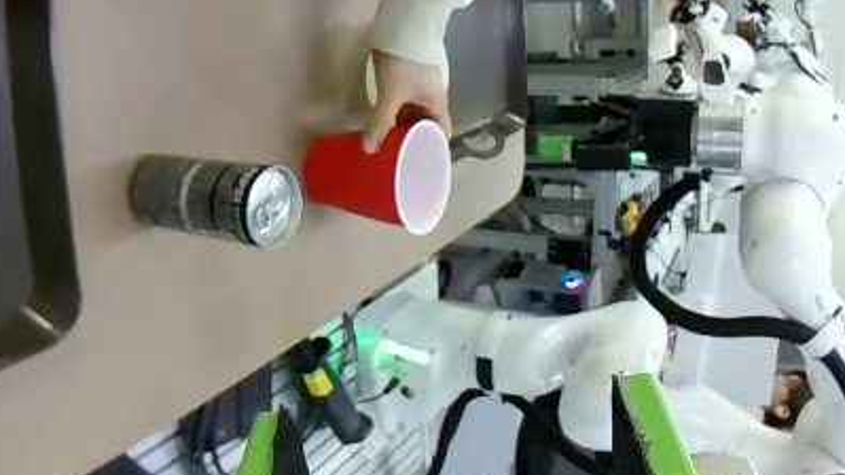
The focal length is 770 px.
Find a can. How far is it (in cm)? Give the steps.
Position in the image: (244, 202)
Edges: (212, 236), (219, 162)
Size in pixels = √((219 − 212)² + (236 − 162)²) = 74 px
Physical size ≈ 5.1 cm
Depth = focal length × physical size / size in pixels = 770 × 5.1 / 74 = 53.1 cm
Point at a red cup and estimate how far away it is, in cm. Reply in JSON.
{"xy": [394, 185], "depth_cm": 69.8}
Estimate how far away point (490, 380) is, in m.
1.195
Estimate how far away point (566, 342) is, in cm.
114.8
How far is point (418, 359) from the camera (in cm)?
124.3
